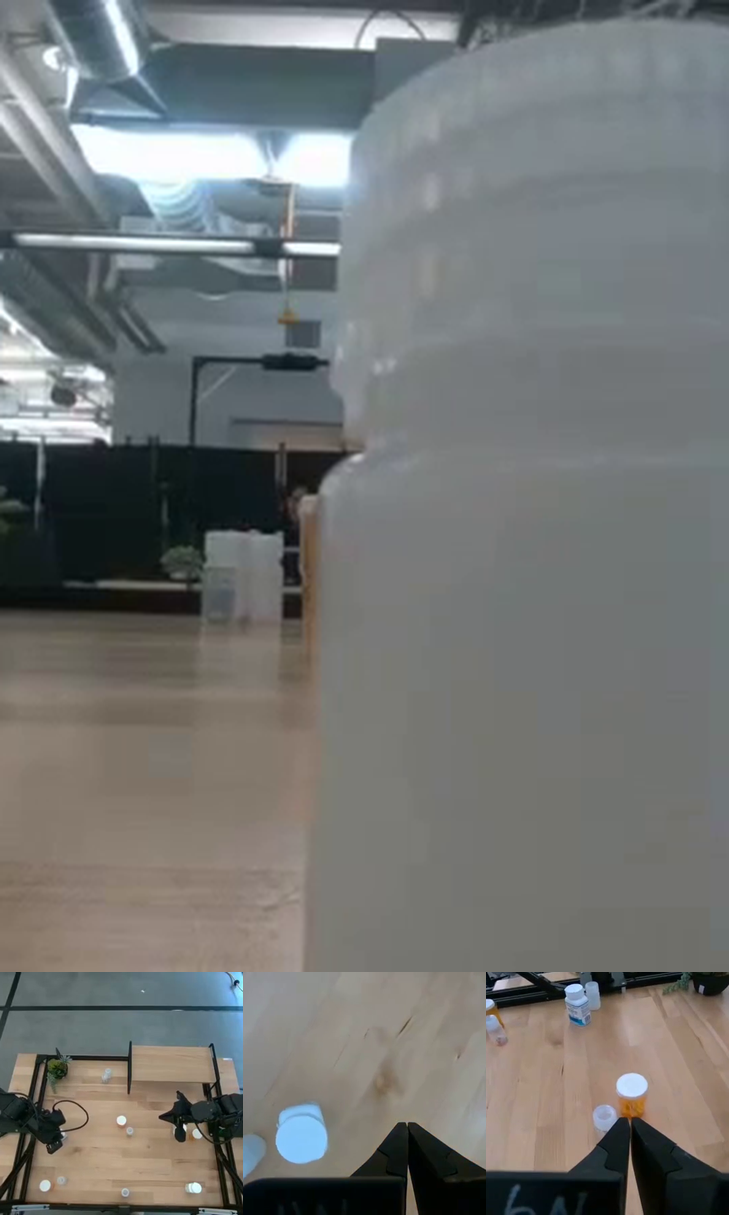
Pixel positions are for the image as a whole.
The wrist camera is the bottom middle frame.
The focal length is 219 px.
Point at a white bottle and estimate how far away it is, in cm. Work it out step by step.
Location: (301, 1134)
Endpoints: (275, 1140), (325, 1128)
Apparent span = sqrt((325 - 275)^2 + (1140 - 1128)^2) = 51 px
True span: about 3.9 cm
Depth = focal length * true span / apparent span = 219 * 3.9 / 51 = 16.7 cm
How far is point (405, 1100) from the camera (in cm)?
28.9
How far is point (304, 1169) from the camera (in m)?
0.26
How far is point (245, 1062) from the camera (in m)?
0.23
